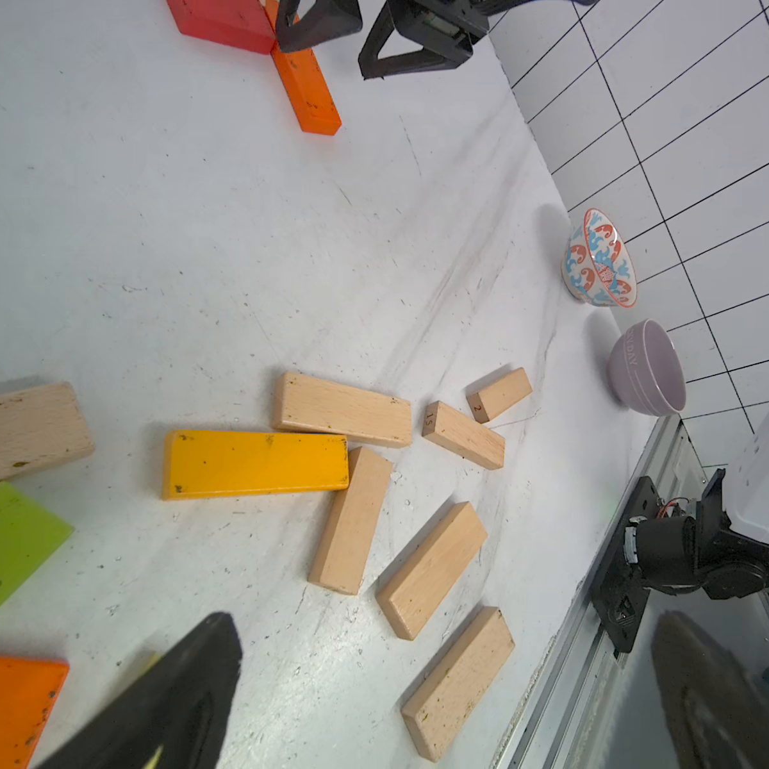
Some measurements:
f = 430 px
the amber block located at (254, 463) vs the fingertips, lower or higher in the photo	higher
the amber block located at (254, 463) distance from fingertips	6.0 inches
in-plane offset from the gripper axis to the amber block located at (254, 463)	left: 3.6 inches, down: 1.7 inches
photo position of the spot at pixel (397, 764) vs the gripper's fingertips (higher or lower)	lower
